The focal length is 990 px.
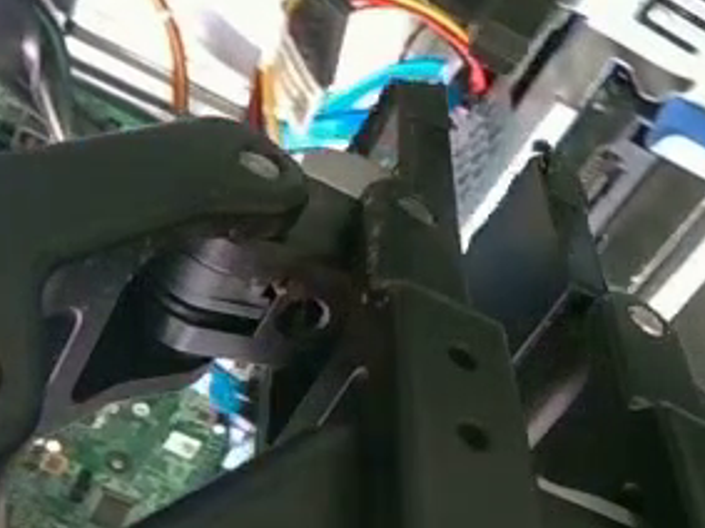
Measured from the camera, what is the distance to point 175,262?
0.10 meters

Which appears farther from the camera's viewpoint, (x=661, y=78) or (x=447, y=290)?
(x=661, y=78)

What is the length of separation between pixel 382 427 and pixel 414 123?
70 millimetres

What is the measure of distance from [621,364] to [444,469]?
0.04 metres

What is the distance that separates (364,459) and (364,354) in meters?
0.01

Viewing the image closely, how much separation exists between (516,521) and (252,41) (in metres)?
0.28

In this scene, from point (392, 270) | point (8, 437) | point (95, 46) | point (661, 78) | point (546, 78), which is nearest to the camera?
point (8, 437)

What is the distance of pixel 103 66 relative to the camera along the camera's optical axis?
0.33m

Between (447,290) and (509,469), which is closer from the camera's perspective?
(509,469)

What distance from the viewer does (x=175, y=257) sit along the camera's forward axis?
105 mm

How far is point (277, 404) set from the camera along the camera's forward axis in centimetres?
11.1

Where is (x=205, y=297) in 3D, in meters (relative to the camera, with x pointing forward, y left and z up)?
(0.107, 0.016, -0.004)

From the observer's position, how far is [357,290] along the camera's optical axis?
109 millimetres

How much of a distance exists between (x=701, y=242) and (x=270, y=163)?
10.3cm

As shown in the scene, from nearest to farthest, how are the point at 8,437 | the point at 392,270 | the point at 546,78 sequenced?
the point at 8,437, the point at 392,270, the point at 546,78

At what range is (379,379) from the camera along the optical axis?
88 mm

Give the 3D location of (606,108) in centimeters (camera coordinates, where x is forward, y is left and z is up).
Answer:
(18.2, -4.8, 2.9)

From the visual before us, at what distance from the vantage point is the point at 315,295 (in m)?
0.11

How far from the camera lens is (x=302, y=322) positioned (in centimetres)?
11.2

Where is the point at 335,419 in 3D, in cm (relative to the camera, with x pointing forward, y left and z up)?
(9.6, 0.2, -1.5)

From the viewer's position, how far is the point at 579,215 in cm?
14.1

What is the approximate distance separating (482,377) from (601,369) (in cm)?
2.9
